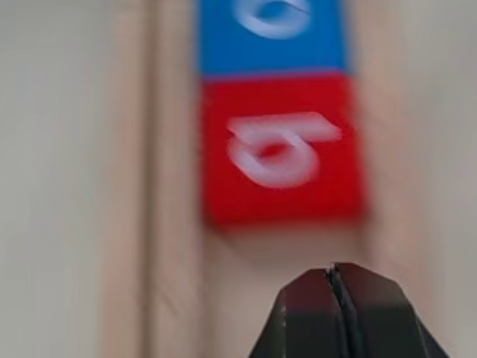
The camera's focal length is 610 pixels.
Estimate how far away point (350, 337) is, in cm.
7.0
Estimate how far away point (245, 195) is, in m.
0.109
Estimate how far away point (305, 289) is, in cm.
8.1
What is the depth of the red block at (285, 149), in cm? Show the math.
True span: about 2.8 cm
Edge pixels: (204, 154), (357, 146)
Apparent span = sqrt((357 - 204)^2 + (154 - 146)^2) = 153 px
Distance from the camera = focal length * true span / apparent span = 610 * 2.8 / 153 = 11.2 cm
